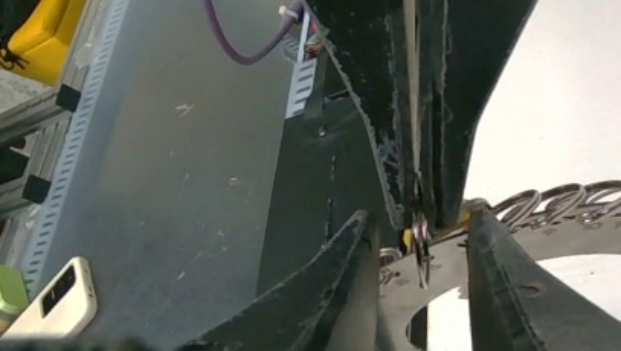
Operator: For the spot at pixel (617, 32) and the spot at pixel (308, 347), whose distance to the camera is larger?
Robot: spot at pixel (617, 32)
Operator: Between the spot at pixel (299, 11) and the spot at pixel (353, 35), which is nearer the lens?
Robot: spot at pixel (353, 35)
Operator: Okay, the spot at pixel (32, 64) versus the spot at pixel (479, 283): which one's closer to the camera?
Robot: spot at pixel (479, 283)
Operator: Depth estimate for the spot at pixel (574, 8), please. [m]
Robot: 0.418
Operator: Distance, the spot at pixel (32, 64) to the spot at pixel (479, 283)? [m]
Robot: 2.529
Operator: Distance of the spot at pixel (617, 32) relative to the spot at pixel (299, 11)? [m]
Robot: 0.318
